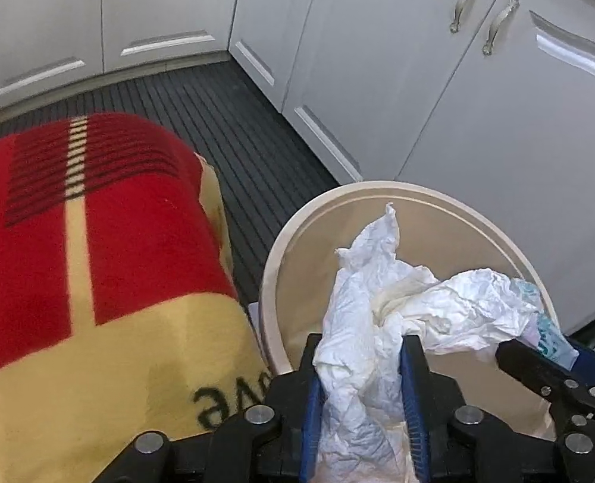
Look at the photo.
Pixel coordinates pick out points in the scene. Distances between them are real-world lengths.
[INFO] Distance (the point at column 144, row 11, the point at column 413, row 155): 971mm
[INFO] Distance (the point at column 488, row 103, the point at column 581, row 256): 274mm
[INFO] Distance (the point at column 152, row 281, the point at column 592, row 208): 518mm
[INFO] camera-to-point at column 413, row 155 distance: 655mm
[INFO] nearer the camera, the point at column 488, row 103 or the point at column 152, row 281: The point at column 152, row 281
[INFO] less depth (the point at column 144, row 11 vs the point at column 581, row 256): The point at column 581, row 256
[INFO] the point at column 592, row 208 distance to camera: 378mm
